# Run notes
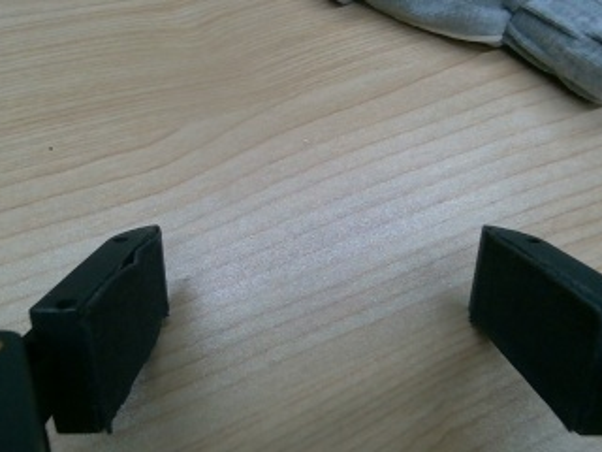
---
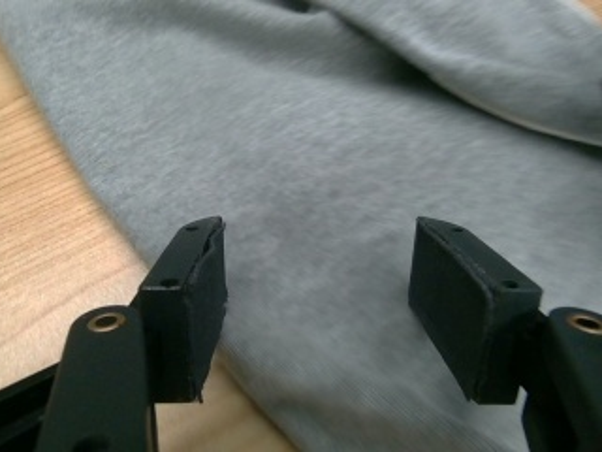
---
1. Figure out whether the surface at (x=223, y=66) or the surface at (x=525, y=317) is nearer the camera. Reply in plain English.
In the comparison between the surface at (x=525, y=317) and the surface at (x=223, y=66), the closer to the camera is the surface at (x=525, y=317).
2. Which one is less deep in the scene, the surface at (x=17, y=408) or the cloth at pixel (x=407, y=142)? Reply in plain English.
Of the two, the surface at (x=17, y=408) and the cloth at pixel (x=407, y=142), the one nearest the camera is the surface at (x=17, y=408).
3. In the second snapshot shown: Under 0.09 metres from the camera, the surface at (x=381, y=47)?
no
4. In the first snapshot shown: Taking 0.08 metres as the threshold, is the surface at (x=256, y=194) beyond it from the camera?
yes
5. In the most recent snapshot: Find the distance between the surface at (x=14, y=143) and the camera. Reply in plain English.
The distance from the camera to the surface at (x=14, y=143) is 0.138 metres.
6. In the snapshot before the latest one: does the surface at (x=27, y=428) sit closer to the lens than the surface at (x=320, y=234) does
yes
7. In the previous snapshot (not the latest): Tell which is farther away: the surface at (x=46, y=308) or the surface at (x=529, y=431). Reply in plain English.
Between the surface at (x=46, y=308) and the surface at (x=529, y=431), the object deeper in the scene is the surface at (x=529, y=431).
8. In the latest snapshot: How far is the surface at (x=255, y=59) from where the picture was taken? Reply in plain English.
The z-distance from the camera to the surface at (x=255, y=59) is 0.157 metres.
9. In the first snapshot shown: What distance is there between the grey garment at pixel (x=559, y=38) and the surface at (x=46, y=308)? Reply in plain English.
The real-world distance between the grey garment at pixel (x=559, y=38) and the surface at (x=46, y=308) is approximately 0.166 metres.
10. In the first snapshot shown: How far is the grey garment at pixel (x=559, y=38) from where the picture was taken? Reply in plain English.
Seen from the camera, the grey garment at pixel (x=559, y=38) lies at a depth of 0.140 metres.
